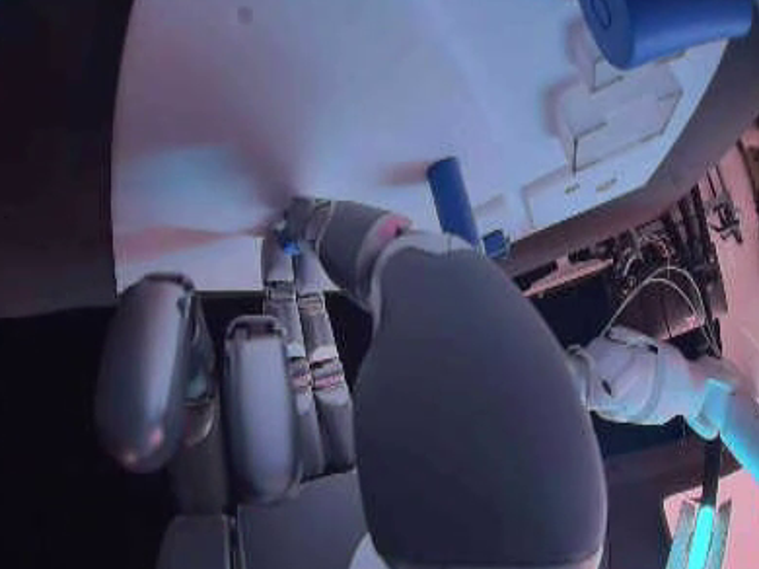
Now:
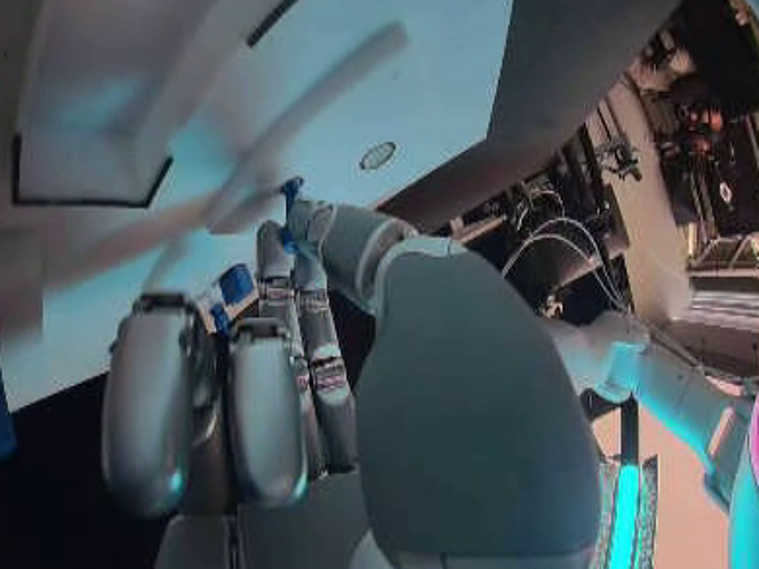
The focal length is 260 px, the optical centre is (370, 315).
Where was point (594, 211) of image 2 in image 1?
[702, 262]
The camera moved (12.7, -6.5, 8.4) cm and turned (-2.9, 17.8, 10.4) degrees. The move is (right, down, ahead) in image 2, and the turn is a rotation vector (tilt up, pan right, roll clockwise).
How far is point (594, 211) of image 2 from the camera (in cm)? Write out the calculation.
In image 1: (702, 262)
Lens distortion: too large to triangulate
Depth by eye ≈ 41.1 cm
